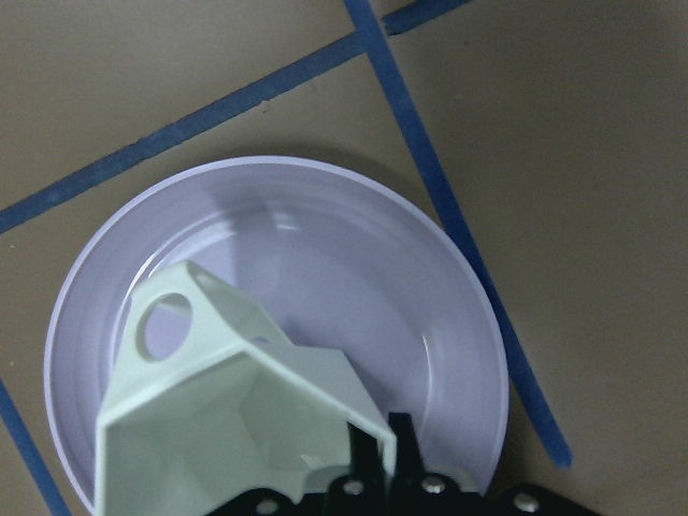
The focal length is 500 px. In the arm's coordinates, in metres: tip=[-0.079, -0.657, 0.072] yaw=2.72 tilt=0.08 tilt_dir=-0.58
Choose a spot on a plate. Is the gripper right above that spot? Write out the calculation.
Plate: pixel (357, 274)
Going straight down, the gripper lands at: (385, 371)
Offset right in the image ≈ -0.012 m
Offset up in the image ≈ 0.045 m
Image right, in the arm's axes = (cos(yaw), sin(yaw)) = (cos(2.72), sin(2.72)) = (-0.912, 0.409)
Image up, in the arm's axes = (-sin(yaw), cos(yaw)) = (-0.409, -0.912)
Move = offset right · image right + offset up · image up = -0.012 · (-0.912, 0.409) + 0.045 · (-0.409, -0.912) = (-0.007, -0.046) m
Goal = tip + move = (-0.079, -0.657) + (-0.007, -0.046) = (-0.086, -0.703) m
Distance to move = √((-0.007)² + (-0.046)²) = 0.047 m
Lined up (within 0.02 m)? 0.047 ≥ 0.02, so no
